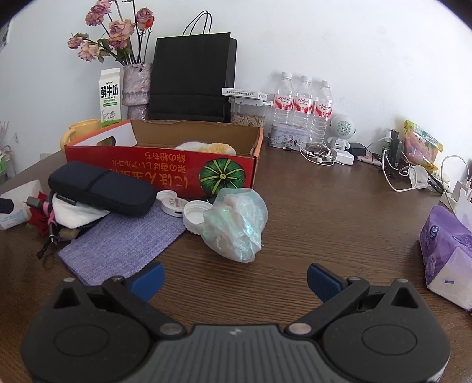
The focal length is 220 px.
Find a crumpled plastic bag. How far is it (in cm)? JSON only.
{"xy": [236, 221], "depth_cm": 17.8}
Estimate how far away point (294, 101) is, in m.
0.587
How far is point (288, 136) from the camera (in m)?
0.562
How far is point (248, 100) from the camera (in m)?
0.529
